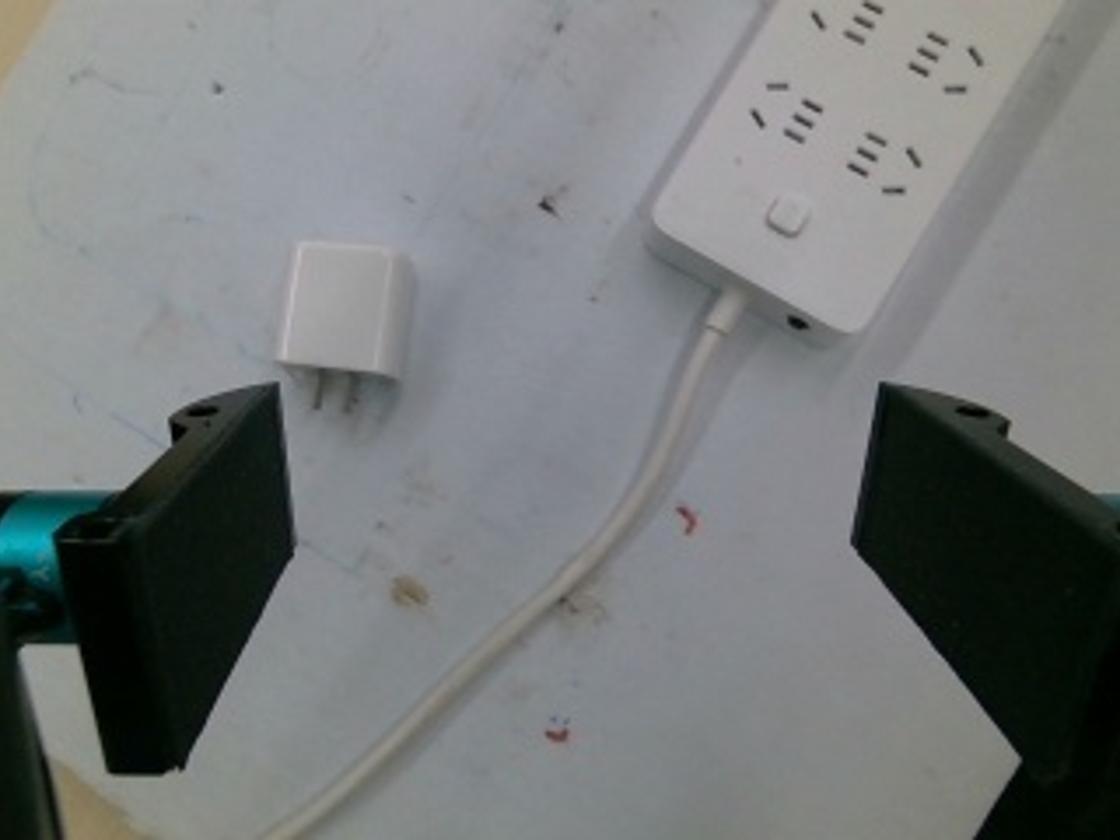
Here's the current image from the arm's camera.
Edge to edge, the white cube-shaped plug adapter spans 2 inches.
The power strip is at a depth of 11 inches.
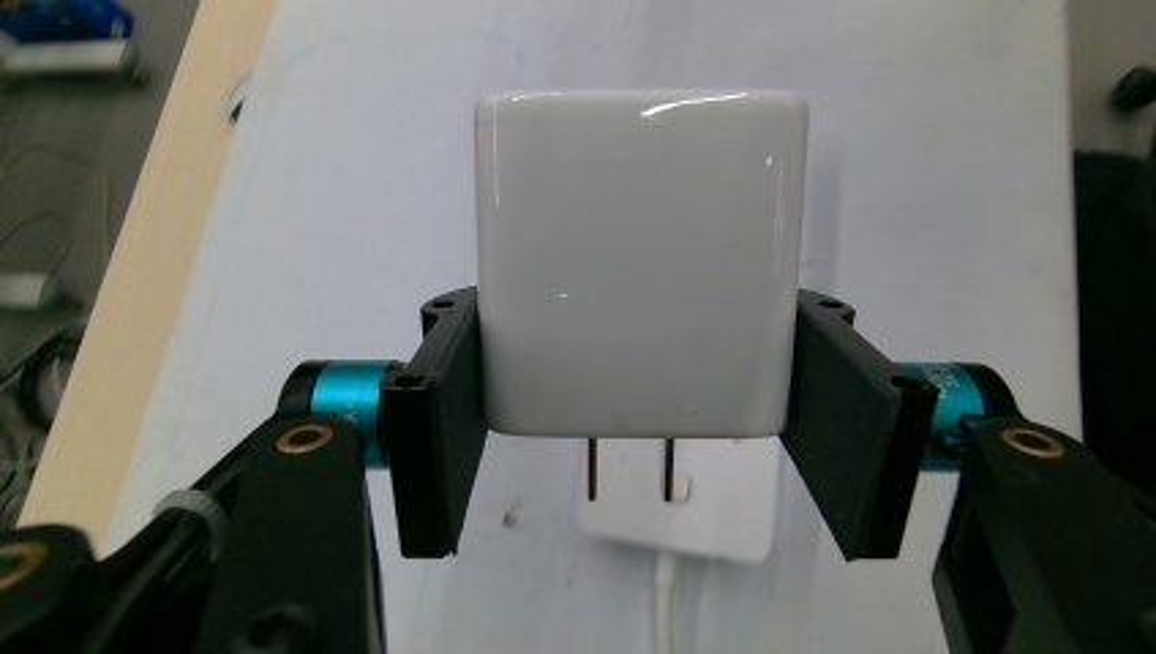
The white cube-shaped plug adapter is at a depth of 3 inches.
